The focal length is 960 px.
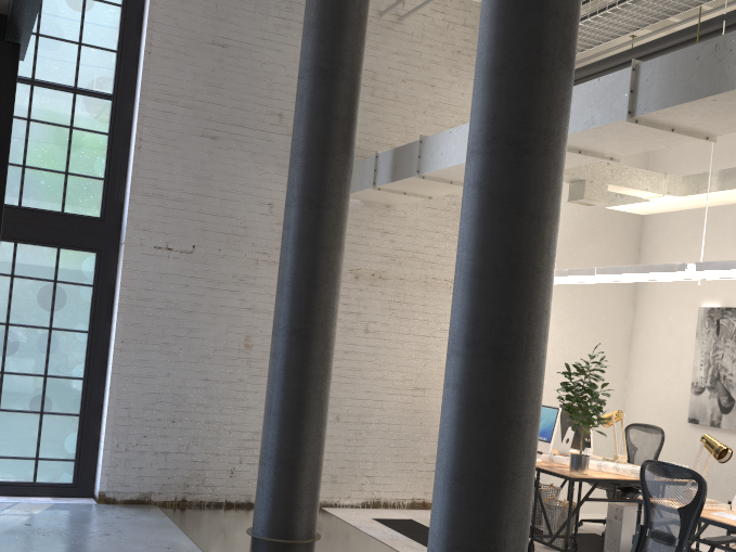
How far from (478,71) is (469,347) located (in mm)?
1460

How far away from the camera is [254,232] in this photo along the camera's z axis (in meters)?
9.00

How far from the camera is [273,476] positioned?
762 cm

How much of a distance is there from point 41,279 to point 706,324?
6363 millimetres

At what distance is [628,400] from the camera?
10.6 m

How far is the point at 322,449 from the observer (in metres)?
7.78

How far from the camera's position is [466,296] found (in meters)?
4.95

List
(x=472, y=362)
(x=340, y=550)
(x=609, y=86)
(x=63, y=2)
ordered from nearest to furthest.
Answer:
(x=472, y=362), (x=609, y=86), (x=340, y=550), (x=63, y=2)

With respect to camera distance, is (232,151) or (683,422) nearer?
(232,151)

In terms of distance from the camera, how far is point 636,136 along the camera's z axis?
568 cm

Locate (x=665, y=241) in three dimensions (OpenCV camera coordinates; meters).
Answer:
(3.22, -0.38, 10.37)

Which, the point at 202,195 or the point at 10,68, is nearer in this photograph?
the point at 10,68

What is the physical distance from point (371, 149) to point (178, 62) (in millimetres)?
1982

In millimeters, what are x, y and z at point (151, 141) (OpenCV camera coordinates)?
(-1917, -1184, 8657)

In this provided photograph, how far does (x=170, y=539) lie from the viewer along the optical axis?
723cm

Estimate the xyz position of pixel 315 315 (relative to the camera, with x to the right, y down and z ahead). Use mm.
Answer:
(-415, 314, 7701)

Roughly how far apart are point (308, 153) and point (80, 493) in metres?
3.69

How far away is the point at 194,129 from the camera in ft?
28.9

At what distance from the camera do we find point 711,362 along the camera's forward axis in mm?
9419

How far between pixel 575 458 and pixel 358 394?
8.16ft

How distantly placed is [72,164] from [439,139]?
3408mm

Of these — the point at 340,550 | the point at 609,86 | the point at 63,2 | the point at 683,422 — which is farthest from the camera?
the point at 683,422

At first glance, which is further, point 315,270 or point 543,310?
point 315,270
